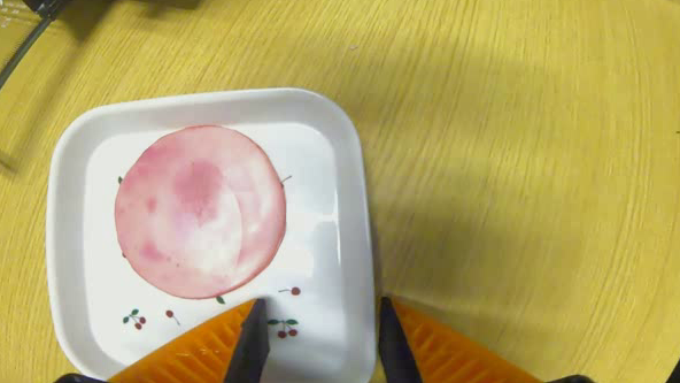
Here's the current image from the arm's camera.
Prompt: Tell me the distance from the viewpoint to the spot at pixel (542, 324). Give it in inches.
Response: 5.3 inches

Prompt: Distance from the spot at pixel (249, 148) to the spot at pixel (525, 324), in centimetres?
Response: 14.9 centimetres

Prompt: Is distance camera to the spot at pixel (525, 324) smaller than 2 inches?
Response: no

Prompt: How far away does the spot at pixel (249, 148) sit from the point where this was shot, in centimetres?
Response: 15.6 centimetres

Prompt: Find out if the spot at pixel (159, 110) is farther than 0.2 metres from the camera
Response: no

